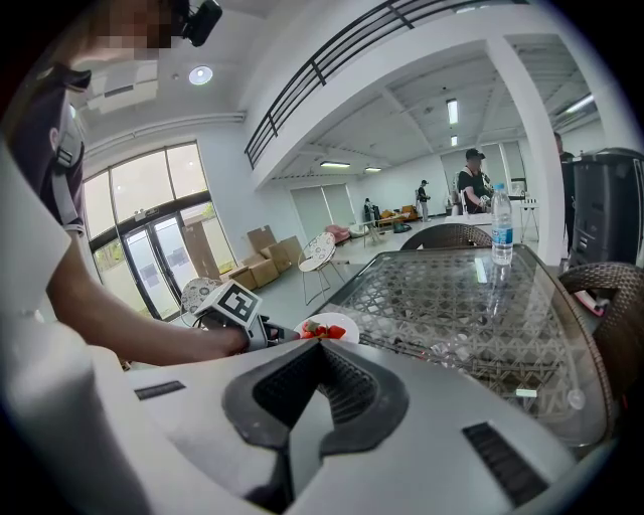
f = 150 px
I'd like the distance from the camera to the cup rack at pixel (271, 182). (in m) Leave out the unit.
Not in the image.
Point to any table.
(453, 302)
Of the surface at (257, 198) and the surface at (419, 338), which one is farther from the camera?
surface at (257, 198)
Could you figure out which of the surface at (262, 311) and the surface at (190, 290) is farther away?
surface at (262, 311)
